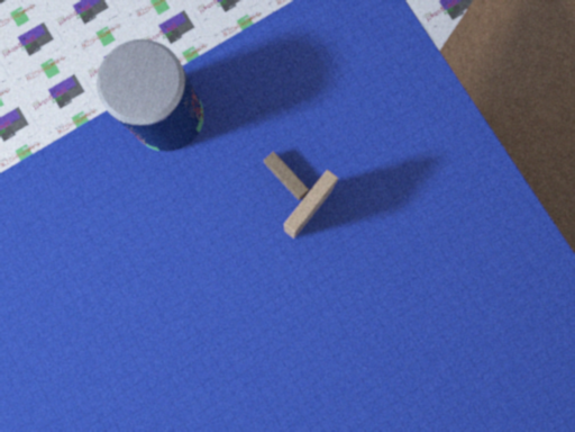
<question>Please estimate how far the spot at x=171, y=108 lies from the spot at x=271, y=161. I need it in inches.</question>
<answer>4.8 inches</answer>
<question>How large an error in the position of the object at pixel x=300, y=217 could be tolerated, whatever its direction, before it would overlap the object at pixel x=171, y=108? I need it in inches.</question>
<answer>5.1 inches</answer>
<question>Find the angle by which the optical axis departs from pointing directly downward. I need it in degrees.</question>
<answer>6°</answer>
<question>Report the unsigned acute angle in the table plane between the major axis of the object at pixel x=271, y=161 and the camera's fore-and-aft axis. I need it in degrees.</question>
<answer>40°</answer>
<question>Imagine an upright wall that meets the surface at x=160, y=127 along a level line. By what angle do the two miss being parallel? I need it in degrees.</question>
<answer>0°</answer>
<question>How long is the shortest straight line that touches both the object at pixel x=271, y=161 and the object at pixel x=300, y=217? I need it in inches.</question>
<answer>0.2 inches</answer>
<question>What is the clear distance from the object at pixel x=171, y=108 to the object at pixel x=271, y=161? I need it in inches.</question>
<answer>2.9 inches</answer>
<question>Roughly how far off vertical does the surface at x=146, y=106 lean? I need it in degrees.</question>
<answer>90°</answer>
